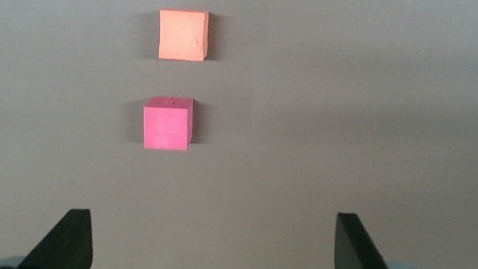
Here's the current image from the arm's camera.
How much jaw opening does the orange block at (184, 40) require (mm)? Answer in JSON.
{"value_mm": 61}

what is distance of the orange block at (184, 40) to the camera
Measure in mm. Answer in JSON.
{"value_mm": 540}

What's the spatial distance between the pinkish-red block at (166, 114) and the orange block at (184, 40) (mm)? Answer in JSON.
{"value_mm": 104}

